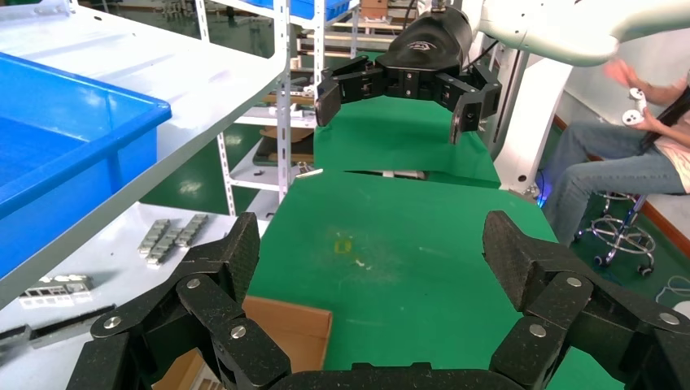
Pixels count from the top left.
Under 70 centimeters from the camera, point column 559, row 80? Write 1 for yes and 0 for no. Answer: 0
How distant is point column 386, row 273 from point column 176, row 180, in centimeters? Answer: 209.6 centimeters
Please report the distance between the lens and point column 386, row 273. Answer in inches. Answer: I'd say 25.2 inches.
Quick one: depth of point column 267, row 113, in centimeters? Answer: Approximately 158.2 centimeters.
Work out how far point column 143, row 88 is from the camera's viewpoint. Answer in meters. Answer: About 0.533 meters.
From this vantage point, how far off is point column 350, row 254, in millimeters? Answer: Close to 675 millimeters.
